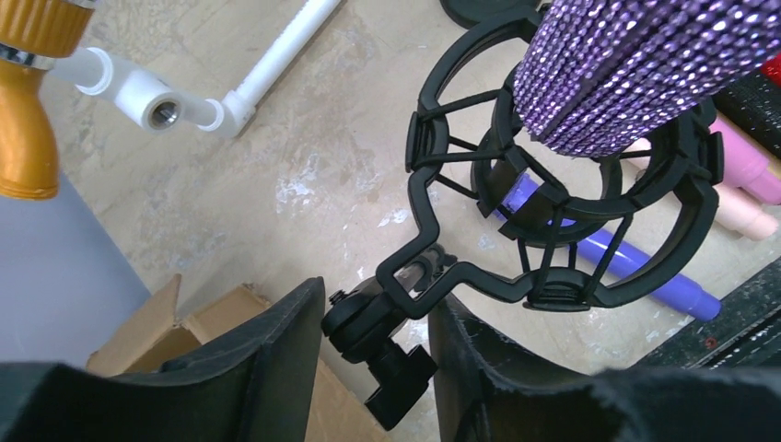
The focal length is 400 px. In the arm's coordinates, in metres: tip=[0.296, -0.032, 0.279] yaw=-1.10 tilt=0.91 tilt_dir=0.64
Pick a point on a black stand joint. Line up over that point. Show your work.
Black stand joint: pixel (382, 345)
Where the gripper would land: (376, 288)
Offset right in the picture ≈ 0.011 m
Offset up in the picture ≈ -0.011 m
Picture right, in the arm's axes = (cos(yaw), sin(yaw)) = (cos(-1.10), sin(-1.10)) = (0.454, -0.891)
Picture up, in the arm's axes = (-sin(yaw), cos(yaw)) = (0.891, 0.454)
Move = offset right × picture right + offset up × picture up = 0.011 × (0.454, -0.891) + (-0.011) × (0.891, 0.454) = (-0.005, -0.015) m
Target = tip + move = (0.296, -0.032) + (-0.005, -0.015) = (0.291, -0.047) m
Length of the move = √((-0.005)² + (-0.015)²) = 0.016 m
Lined up before the move (within 0.02 m)? 0.016 < 0.02, so yes
